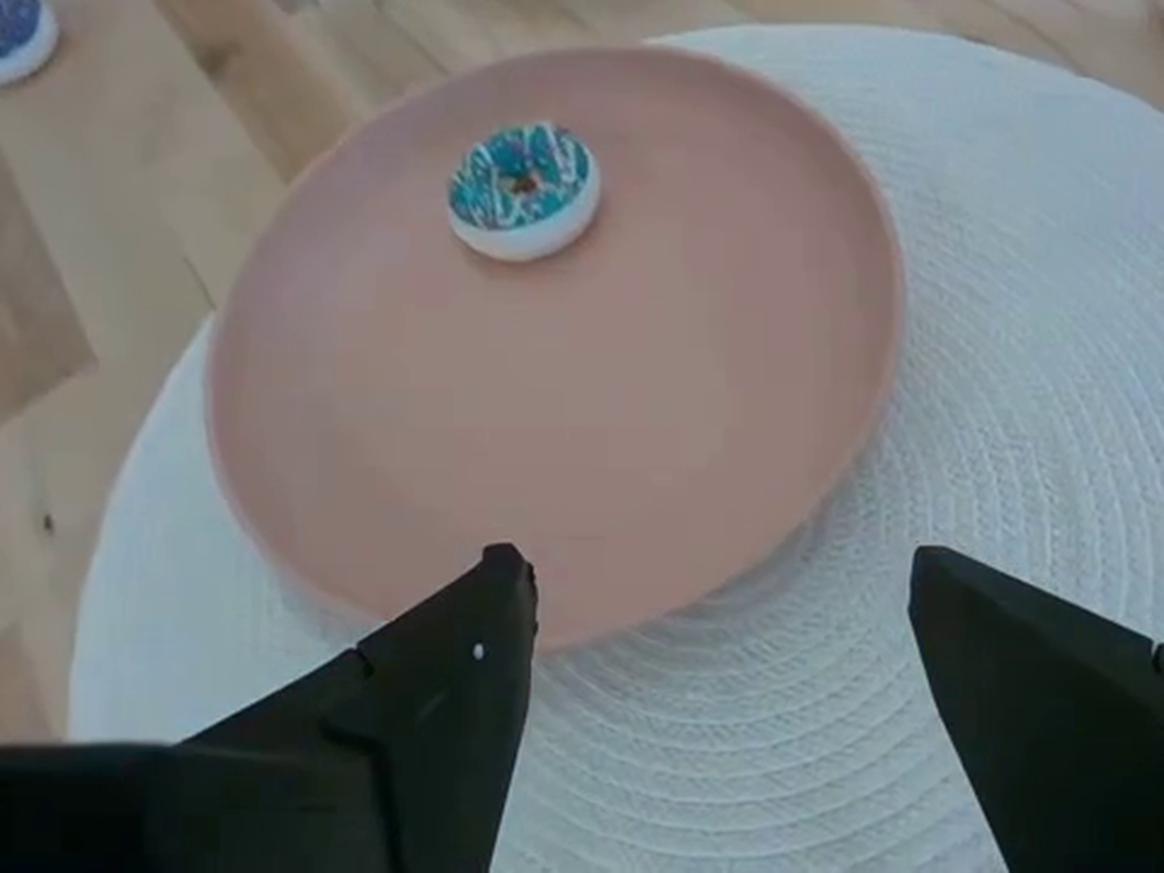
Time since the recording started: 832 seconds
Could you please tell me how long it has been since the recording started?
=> It has been 832 seconds since the recording started.
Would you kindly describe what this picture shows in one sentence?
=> A small donut-shaped item with teal icing and white drizzle sits on a round pink plate on a white woven placemat, with a black gripper in the foreground.
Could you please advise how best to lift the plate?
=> Hold the rim and keep it level.
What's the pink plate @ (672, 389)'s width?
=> 18.7 centimetres
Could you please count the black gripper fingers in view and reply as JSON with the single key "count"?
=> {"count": 2}
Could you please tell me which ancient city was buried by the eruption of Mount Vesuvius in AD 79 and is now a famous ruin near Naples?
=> Pompeii
